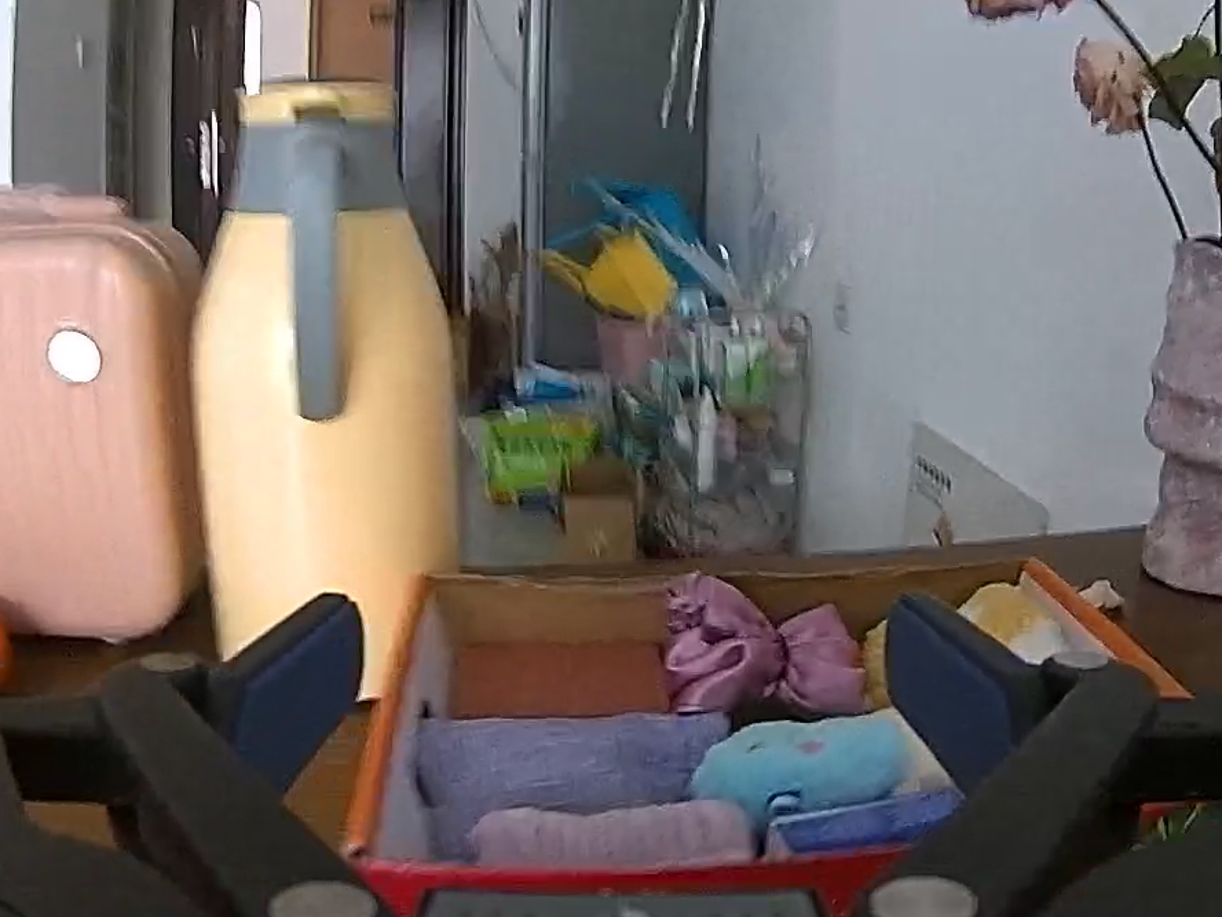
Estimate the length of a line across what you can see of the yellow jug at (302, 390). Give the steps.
Real span: about 12.9 cm
Opposite edges: (196, 394), (453, 386)
Span in pixels = sqrt((453 - 196)^2 + (394 - 386)^2) = 257 px
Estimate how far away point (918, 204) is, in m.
1.637
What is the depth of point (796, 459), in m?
2.214
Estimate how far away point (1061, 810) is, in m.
0.070
